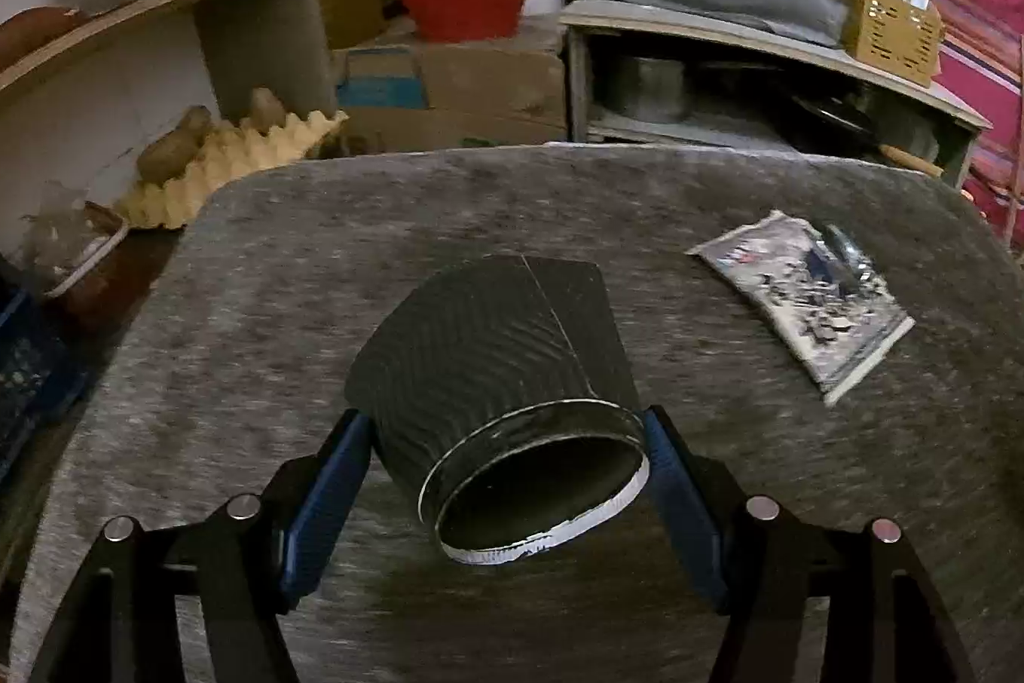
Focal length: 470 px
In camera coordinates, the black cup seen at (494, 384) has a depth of 0.102 meters.
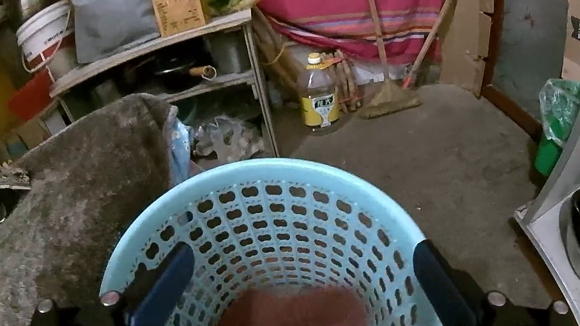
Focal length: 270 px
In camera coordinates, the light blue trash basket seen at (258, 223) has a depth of 0.284 meters.
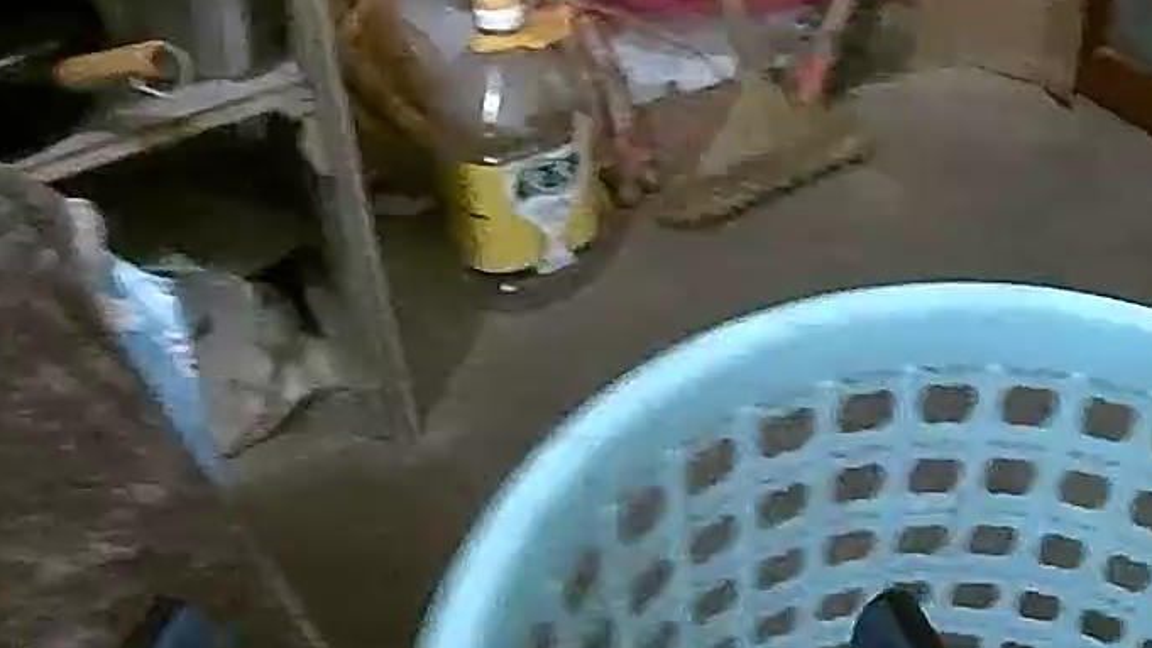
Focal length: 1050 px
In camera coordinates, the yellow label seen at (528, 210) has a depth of 1.081 meters.
